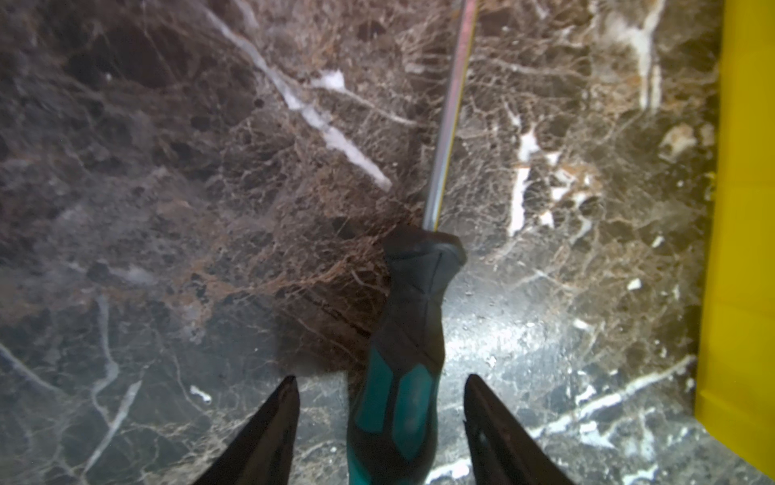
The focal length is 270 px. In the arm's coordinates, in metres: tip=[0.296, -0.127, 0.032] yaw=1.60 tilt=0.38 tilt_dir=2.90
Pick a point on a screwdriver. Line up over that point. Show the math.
Screwdriver: pixel (403, 336)
Going straight down, the gripper lands at: (383, 391)
Error right in the picture ≈ 0.006 m
Error up in the picture ≈ 0.022 m
Picture right, in the arm's axes = (cos(yaw), sin(yaw)) = (cos(1.60), sin(1.60)) = (-0.029, 1.000)
Picture up, in the arm's axes = (-sin(yaw), cos(yaw)) = (-1.000, -0.029)
Move = error right · picture right + error up · picture up = 0.006 · (-0.029, 1.000) + 0.022 · (-1.000, -0.029) = (-0.022, 0.005) m
Goal = tip + move = (0.296, -0.127) + (-0.022, 0.005) = (0.274, -0.122) m
Length of the move = √((-0.022)² + 0.005²) = 0.023 m
Lined up to begin with (within 0.02 m)? 0.023 ≥ 0.02, so no
